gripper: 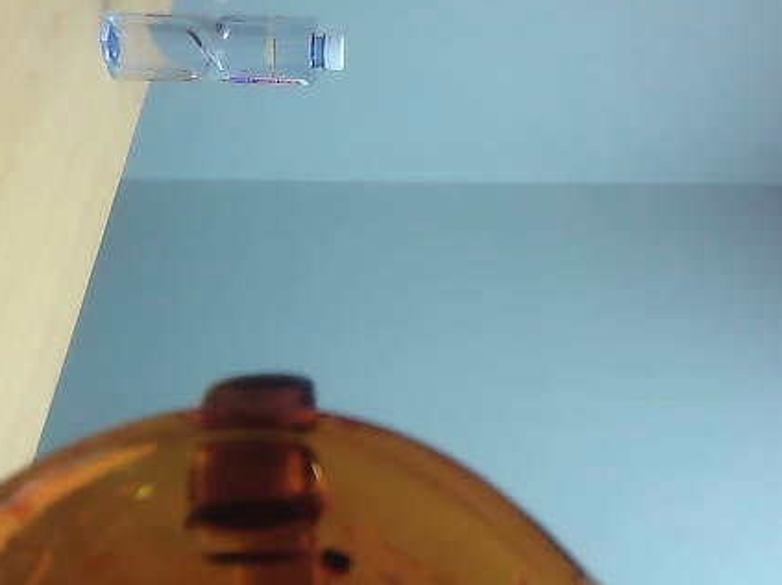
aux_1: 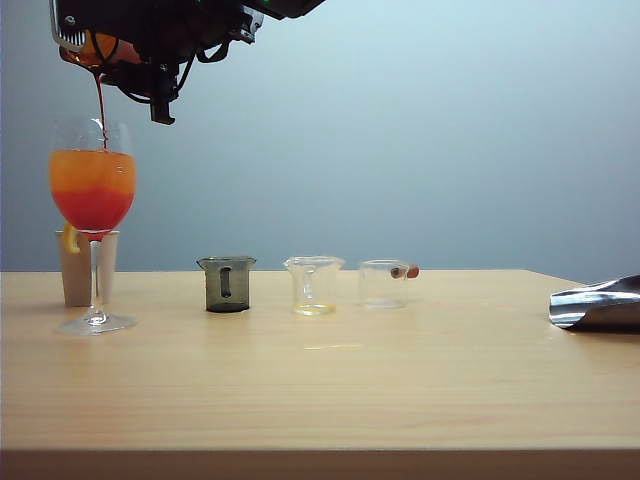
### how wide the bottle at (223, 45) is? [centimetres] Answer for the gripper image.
My estimate is 6.0 centimetres.

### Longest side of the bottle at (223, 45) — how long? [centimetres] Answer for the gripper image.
That's around 23.5 centimetres.

